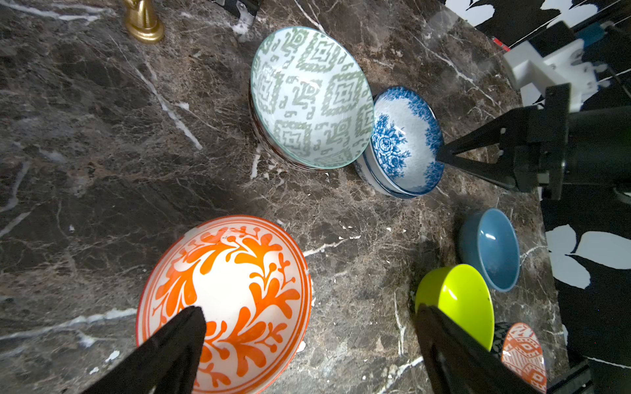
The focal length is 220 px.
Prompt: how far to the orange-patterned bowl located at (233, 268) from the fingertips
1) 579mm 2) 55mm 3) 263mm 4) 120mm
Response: 4)

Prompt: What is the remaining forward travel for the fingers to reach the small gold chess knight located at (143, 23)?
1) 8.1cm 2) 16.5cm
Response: 2)

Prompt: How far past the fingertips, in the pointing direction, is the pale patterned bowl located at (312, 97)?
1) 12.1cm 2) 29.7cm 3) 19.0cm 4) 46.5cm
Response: 3)

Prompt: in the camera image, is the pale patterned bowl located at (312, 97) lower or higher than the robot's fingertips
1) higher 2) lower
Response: 1)

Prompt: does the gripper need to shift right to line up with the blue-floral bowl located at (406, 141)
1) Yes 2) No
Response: 1)

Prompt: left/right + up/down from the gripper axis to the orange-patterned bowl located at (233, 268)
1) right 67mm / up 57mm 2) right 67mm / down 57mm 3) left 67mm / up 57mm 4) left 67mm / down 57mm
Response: 4)

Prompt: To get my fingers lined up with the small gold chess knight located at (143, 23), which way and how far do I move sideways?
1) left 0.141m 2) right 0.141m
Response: 1)

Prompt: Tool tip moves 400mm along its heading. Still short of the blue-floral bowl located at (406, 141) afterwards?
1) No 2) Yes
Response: 1)

